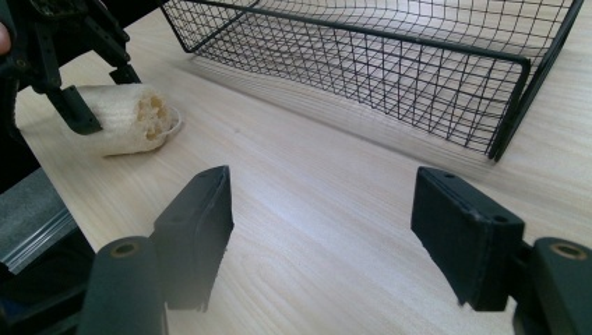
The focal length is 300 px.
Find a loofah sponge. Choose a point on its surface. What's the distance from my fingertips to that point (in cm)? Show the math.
Where the fingertips would meet: at (319, 185), depth ~ 11.2 cm
Loofah sponge: at (129, 108), depth ~ 25.8 cm
Forward = object depth - fingertip depth = 25.8 - 11.2 = 14.6 cm
Right of the fingertips ~ -15.1 cm
Down from the fingertips ~ -5.7 cm
Straight-line distance = sqrt(forward**2 + right**2 + down**2) = sqrt(14.6**2 + (-15.1)**2 + (-5.7)**2) = 21.8 cm
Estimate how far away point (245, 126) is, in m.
0.283
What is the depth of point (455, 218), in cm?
7.7
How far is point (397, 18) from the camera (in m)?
0.335
